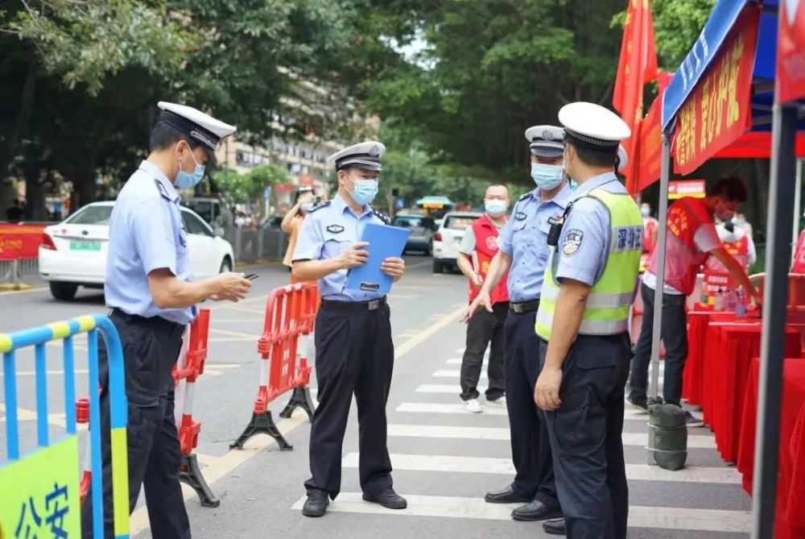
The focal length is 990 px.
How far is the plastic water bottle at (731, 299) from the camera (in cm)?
835.9
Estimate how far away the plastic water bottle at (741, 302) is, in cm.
755.9
